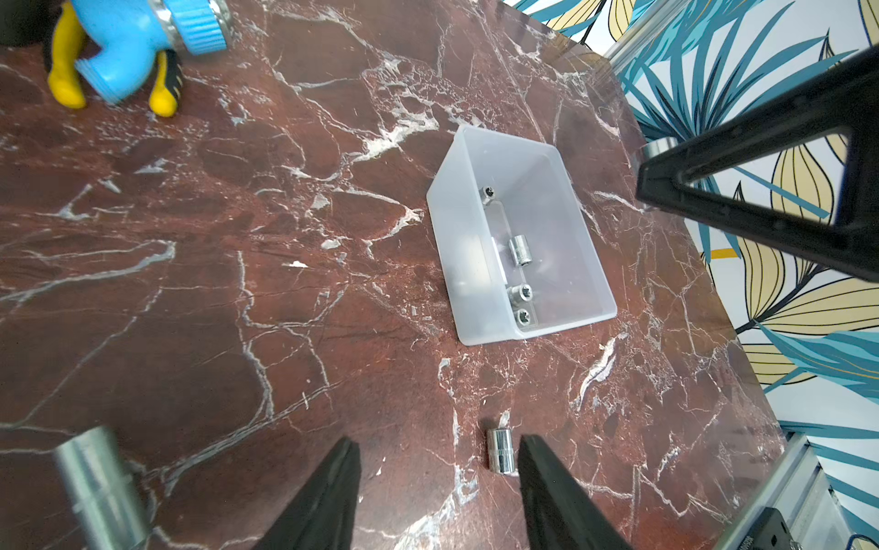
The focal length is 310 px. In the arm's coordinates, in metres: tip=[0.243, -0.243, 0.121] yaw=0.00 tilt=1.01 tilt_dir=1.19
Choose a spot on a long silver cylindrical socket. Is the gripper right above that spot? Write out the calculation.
Long silver cylindrical socket: pixel (501, 459)
Going straight down, the gripper lands at: (343, 438)
Offset right in the image ≈ 0.105 m
Offset up in the image ≈ -0.014 m
Image right, in the arm's axes = (cos(yaw), sin(yaw)) = (cos(0.00), sin(0.00)) = (1.000, 0.000)
Image up, in the arm's axes = (-sin(yaw), cos(yaw)) = (0.000, 1.000)
Move = offset right * image right + offset up * image up = 0.105 * (1.000, 0.000) + (-0.014) * (0.000, 1.000) = (0.105, -0.014) m
Goal = tip + move = (0.243, -0.243) + (0.105, -0.014) = (0.348, -0.257) m
Length of the move = sqrt(0.105^2 + (-0.014)^2) = 0.106 m
Lined up (within 0.02 m)? 0.106 >= 0.02, so no
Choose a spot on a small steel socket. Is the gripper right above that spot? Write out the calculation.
Small steel socket: pixel (520, 249)
Going straight down, the gripper lands at: (343, 438)
Offset right in the image ≈ 0.141 m
Offset up in the image ≈ 0.147 m
Image right, in the arm's axes = (cos(yaw), sin(yaw)) = (cos(0.00), sin(0.00)) = (1.000, 0.000)
Image up, in the arm's axes = (-sin(yaw), cos(yaw)) = (0.000, 1.000)
Move = offset right * image right + offset up * image up = 0.141 * (1.000, 0.000) + 0.147 * (0.000, 1.000) = (0.141, 0.147) m
Goal = tip + move = (0.243, -0.243) + (0.141, 0.147) = (0.384, -0.096) m
Length of the move = sqrt(0.141^2 + 0.147^2) = 0.204 m
Lined up (within 0.02 m)? 0.204 >= 0.02, so no
